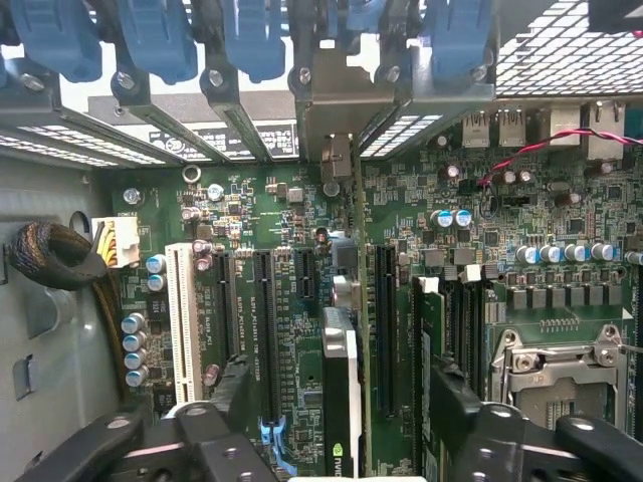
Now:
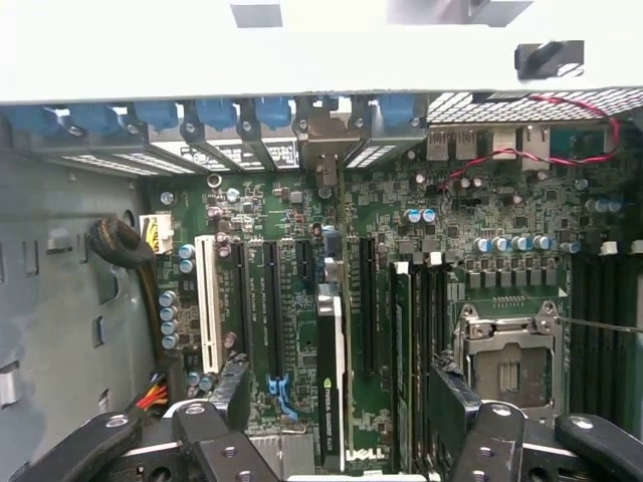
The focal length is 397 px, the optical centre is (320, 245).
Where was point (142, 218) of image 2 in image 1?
[95, 222]
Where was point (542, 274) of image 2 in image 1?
[603, 291]
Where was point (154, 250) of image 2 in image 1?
[109, 263]
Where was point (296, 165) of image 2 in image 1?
[296, 154]
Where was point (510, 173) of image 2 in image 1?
[564, 165]
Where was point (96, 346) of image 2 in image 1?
[22, 397]
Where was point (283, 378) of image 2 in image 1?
[279, 422]
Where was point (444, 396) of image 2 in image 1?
on the gripper
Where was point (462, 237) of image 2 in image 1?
[503, 245]
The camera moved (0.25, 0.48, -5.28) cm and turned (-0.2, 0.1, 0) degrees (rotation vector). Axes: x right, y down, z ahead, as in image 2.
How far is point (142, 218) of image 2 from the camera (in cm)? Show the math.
In image 1: (95, 222)
Lens distortion: small
Without the rotation = (95, 222) rotated by (0.2, -0.1, 0) degrees = (94, 221)
Disparity in x = 94 - 142 = -48 px
Pixels from centre = 94 - 320 = -226 px
Depth = (focal length * move right - pixels from centre * move ahead) / disparity = (397 * 0.25 - (-226) * (-5.28)) / (-48) = (99.25 - 1193.28) / (-48) = -1094.03 / (-48) = 22.8 cm
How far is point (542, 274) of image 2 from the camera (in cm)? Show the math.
In image 1: (603, 291)
Lens distortion: small
Without the rotation = (603, 291) rotated by (0.2, -0.1, 0) degrees = (602, 290)
Disparity in x = 602 - 542 = 60 px
Pixels from centre = 602 - 320 = 282 px
Depth = (focal length * move right - pixels from centre * move ahead) / disparity = (397 * 0.25 - 282 * (-5.28)) / 60 = (99.25 - (-1488.96)) / 60 = 1588.21 / 60 = 26.5 cm
